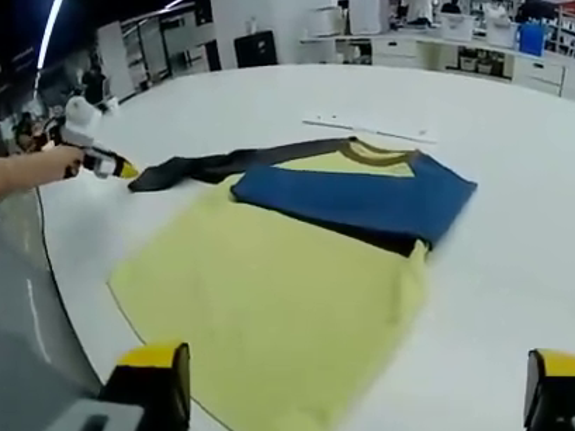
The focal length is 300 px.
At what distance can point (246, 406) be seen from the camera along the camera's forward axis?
0.19 m

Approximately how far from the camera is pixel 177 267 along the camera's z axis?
0.33 meters

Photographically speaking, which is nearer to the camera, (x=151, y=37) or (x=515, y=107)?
(x=515, y=107)

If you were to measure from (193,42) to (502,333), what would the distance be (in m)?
7.11

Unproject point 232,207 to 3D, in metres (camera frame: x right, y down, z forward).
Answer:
(-0.076, -0.011, 0.405)

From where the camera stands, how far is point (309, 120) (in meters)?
0.62

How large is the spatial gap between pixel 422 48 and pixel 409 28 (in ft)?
2.17

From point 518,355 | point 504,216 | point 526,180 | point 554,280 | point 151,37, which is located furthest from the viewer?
point 151,37

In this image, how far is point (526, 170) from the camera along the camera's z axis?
34.2cm

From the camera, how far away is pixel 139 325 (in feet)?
0.90

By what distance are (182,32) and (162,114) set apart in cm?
612.8

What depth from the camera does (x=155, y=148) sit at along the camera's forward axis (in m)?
0.69

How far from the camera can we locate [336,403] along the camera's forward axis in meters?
0.18

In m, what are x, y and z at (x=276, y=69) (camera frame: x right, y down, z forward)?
(-0.078, -0.669, 1.252)

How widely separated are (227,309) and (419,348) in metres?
0.18

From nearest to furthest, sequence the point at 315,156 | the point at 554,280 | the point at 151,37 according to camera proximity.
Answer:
the point at 554,280, the point at 315,156, the point at 151,37

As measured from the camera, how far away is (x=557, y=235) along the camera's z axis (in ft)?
0.78

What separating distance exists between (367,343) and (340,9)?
287.3cm

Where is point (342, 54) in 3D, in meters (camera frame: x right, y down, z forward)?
(0.589, -1.995, 3.216)

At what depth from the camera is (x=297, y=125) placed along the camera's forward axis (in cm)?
60.5

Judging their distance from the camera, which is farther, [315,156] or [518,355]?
[315,156]

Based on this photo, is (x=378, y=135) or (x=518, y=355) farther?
(x=378, y=135)

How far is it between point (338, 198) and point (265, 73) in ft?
3.41
